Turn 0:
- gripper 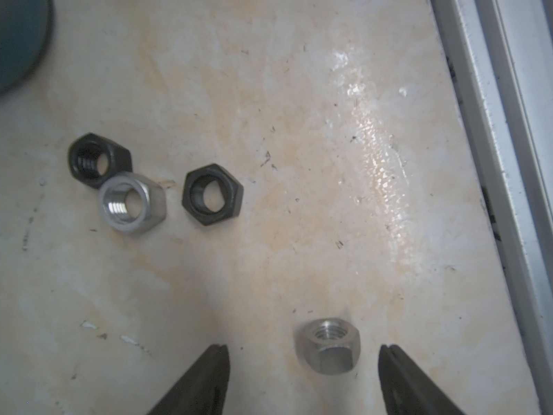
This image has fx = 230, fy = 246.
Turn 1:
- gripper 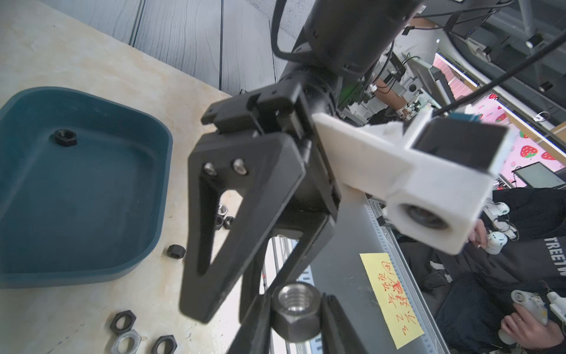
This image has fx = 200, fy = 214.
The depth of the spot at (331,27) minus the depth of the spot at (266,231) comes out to 3.4 centimeters.
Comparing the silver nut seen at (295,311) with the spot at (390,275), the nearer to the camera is the silver nut seen at (295,311).
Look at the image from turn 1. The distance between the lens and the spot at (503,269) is 62.6 centimeters.
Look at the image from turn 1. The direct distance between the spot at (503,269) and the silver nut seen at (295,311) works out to 88.4 centimeters.
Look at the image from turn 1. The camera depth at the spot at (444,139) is 7.9 centimeters.
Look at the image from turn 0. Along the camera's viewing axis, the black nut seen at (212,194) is 11.7 centimeters out.
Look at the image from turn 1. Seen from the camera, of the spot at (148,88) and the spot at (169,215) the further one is the spot at (148,88).
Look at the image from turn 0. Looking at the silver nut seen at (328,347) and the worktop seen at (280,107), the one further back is the worktop.
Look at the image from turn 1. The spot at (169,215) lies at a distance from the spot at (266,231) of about 29.3 centimeters.
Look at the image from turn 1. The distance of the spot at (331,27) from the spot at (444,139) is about 9.3 centimeters.
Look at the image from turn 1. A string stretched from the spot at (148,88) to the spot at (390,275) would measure 75.2 centimeters.
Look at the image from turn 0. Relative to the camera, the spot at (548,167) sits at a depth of 10.2 centimeters.
